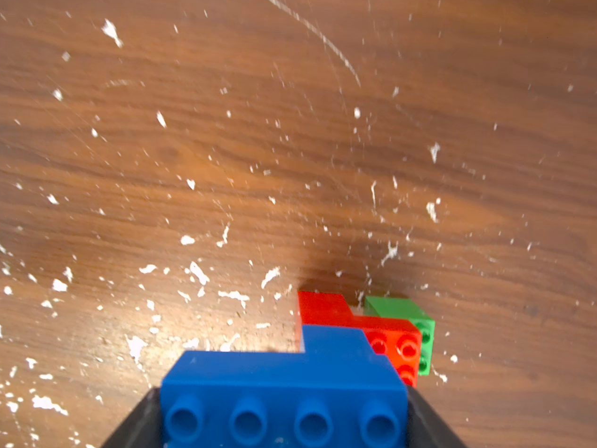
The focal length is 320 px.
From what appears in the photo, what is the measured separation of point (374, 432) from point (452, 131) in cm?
19.9

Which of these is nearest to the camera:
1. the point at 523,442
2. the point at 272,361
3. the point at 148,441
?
the point at 148,441

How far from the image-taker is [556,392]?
241 mm

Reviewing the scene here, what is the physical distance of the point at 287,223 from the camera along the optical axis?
0.22 m

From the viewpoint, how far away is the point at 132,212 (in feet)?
0.70

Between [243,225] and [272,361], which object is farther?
[243,225]

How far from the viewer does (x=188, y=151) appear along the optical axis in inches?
8.44

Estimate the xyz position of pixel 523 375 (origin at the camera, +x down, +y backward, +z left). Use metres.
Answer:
(0.101, -0.239, -0.158)

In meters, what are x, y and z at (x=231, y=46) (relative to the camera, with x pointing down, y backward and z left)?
(-0.111, -0.211, 0.046)

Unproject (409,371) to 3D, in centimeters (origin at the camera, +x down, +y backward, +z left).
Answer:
(7.5, -17.7, -5.9)

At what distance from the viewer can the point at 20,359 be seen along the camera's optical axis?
21.7 centimetres

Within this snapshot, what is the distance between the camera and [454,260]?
0.755 ft

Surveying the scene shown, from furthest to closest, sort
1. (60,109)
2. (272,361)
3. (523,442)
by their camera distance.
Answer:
(523,442) → (60,109) → (272,361)

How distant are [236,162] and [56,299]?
162 millimetres

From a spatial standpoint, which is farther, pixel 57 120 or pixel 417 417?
pixel 57 120

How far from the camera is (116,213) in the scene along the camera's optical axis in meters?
0.21

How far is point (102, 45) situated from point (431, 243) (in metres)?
0.26

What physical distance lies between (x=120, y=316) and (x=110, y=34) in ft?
0.60

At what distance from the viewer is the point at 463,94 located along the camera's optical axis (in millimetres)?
222

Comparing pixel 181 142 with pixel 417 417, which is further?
pixel 181 142

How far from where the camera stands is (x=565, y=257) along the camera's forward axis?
23.4 cm

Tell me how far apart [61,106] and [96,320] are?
0.14 m

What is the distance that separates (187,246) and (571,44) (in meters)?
0.28
